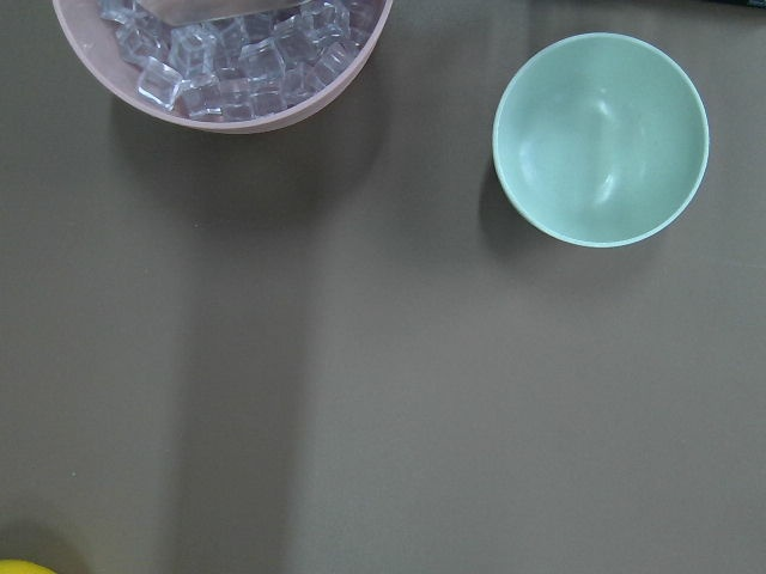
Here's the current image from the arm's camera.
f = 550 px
Q: How wide is the green bowl at (x=602, y=140) from the gripper's point of view?
A: 13.4 centimetres
Q: How far into the scene is the green bowl at (x=602, y=140), counting from the camera?
A: 39.7 centimetres
